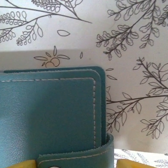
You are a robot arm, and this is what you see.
To reach the wallet at column 39, row 116, how far do I go left or right, up or down, forward or back in centimeters? 1.9 cm left, then 2.9 cm up, then 0.6 cm forward
